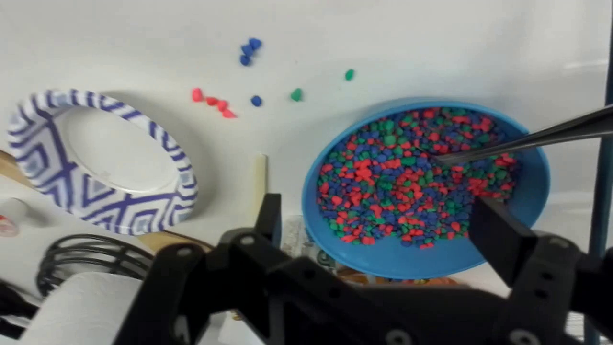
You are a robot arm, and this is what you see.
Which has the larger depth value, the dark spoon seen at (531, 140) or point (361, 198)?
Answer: I think point (361, 198).
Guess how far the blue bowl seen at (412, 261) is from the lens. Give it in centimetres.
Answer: That's 32.0 cm.
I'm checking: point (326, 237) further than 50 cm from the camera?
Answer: Nope
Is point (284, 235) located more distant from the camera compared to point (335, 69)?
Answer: Yep
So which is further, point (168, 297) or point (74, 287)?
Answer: Point (74, 287) lies farther out.
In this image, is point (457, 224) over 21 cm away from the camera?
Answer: Yep
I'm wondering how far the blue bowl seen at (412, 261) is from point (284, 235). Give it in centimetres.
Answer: About 12.3 cm.
